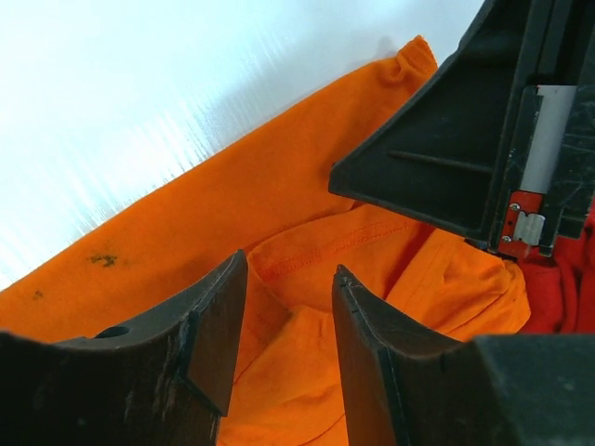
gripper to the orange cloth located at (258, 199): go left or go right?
left

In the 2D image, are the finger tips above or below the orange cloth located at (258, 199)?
below

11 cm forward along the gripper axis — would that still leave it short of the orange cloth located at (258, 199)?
no

